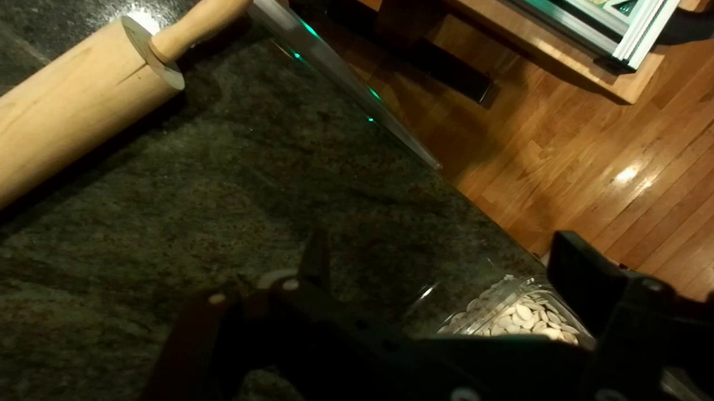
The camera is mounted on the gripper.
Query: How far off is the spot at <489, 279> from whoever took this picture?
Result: roughly 400 millimetres
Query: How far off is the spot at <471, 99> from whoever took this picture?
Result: roughly 1287 millimetres
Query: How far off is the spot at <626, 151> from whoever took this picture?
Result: roughly 1345 millimetres
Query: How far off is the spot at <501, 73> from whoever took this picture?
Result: roughly 1271 millimetres
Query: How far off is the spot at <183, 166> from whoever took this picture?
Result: roughly 366 millimetres
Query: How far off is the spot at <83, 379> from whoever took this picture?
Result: roughly 409 millimetres
